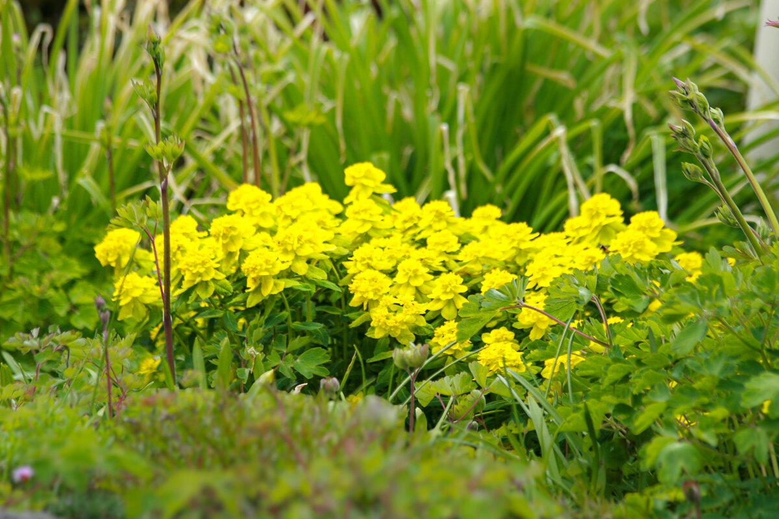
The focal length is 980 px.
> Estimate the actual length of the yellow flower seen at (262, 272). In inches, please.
Best guess, 2.4 in.
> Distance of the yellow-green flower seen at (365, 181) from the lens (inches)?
The yellow-green flower seen at (365, 181) sits about 37.6 in away.
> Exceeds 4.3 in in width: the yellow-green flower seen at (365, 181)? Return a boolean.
false
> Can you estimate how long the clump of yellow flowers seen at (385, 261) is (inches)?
Probably 21.8 in.
